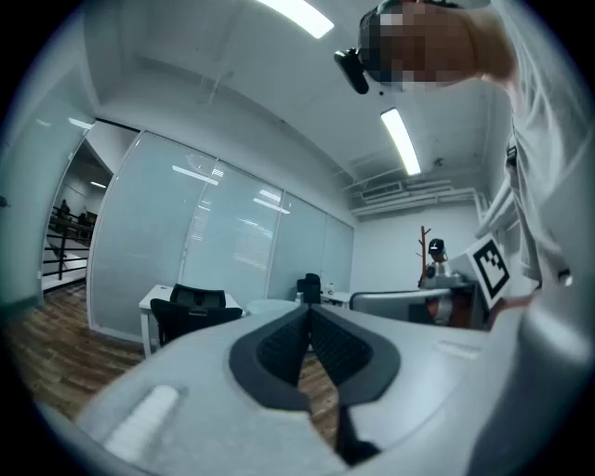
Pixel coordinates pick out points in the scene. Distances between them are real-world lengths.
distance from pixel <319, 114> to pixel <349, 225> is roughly 2.65 meters
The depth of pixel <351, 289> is 3.39 meters.
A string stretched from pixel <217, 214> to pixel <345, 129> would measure 2.50 meters.
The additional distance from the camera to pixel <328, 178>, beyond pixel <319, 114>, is 1.37 meters.
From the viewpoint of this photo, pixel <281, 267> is 2.24 meters away.
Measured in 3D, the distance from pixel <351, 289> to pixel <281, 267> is 2.18 meters.
